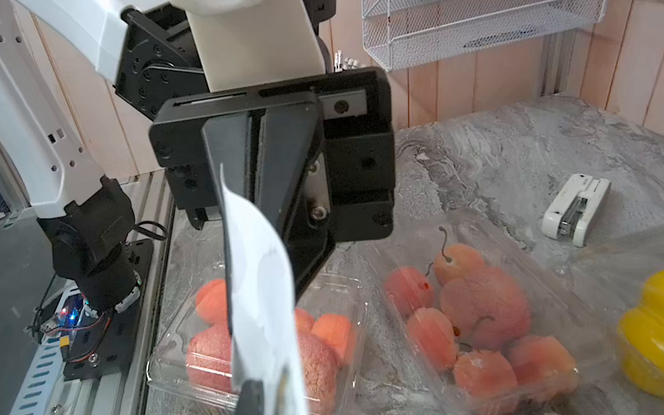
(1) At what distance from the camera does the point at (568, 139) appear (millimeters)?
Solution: 659
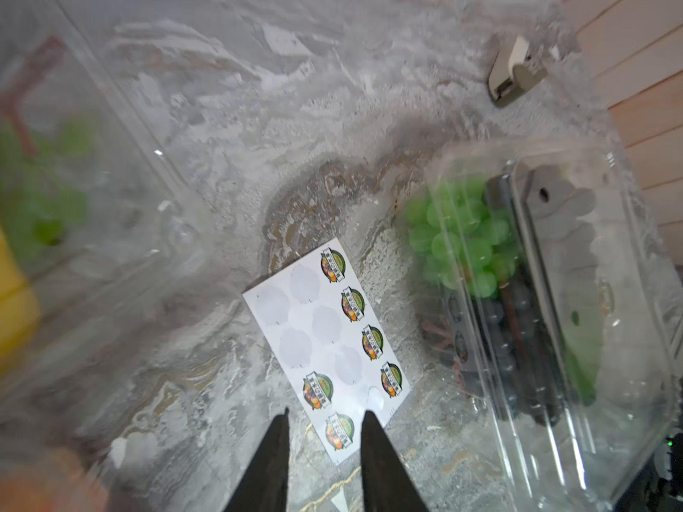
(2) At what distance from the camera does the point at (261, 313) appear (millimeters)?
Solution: 169
